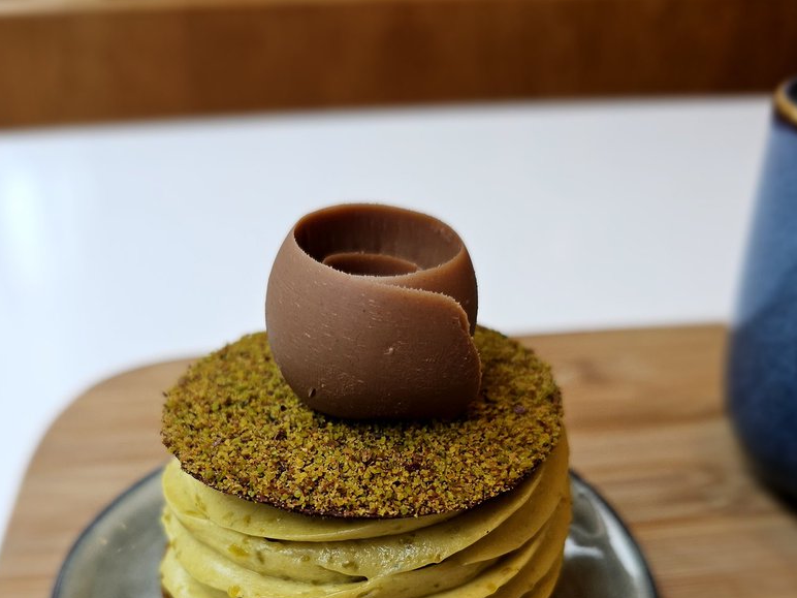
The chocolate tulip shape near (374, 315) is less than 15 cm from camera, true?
no
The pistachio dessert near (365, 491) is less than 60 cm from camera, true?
yes
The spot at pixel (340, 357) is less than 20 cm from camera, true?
no
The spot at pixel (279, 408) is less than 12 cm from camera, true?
no
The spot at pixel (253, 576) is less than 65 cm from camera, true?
yes
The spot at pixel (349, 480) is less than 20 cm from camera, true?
no
